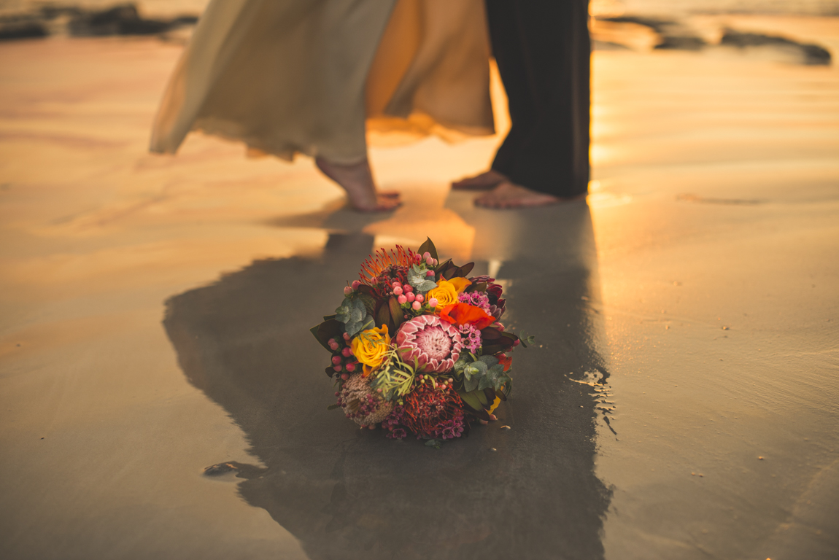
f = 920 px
please estimate depth for the pink protea flower located at (430, 343)
Answer in feet. About 4.1 feet.
What is the distance between the flower bouquet located at (419, 346) and the red spiky flower located at (434, 412), measured point to point? Answer in feet. About 0.3 feet.
Does the flower bouquet stretch wider than 2 feet? Write 1 for yes and 0 for no. 0
Any idea how wide the pink protea flower located at (430, 343) is? Answer in feet. About 0.3 feet.
Not the length, the width: how wide is the red spiky flower located at (434, 412)? Answer in feet. About 0.3 feet.
